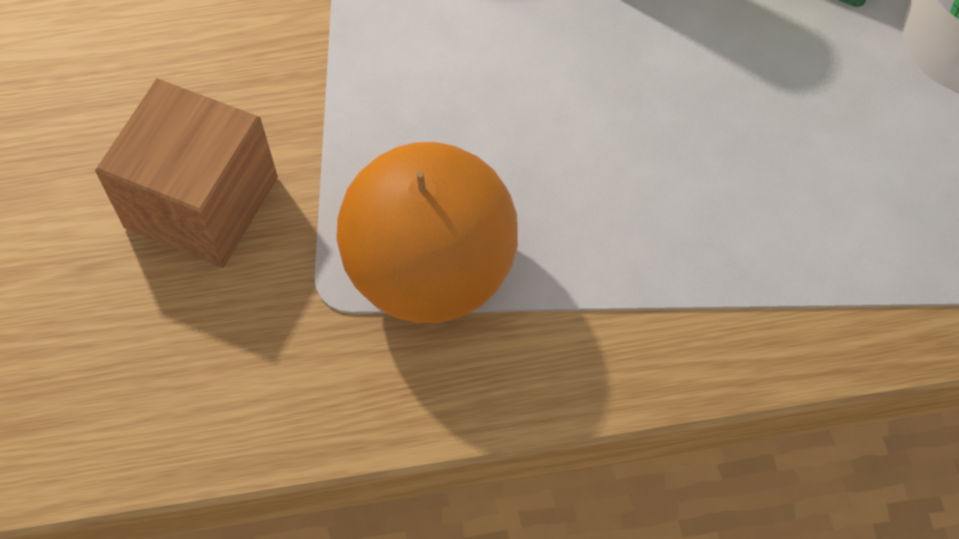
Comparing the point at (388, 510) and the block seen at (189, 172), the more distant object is the point at (388, 510).
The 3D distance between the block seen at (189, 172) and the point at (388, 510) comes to 26.8 in.
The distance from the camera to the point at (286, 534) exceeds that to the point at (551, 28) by 21.8 in.
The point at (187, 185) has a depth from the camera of 20.8 in.
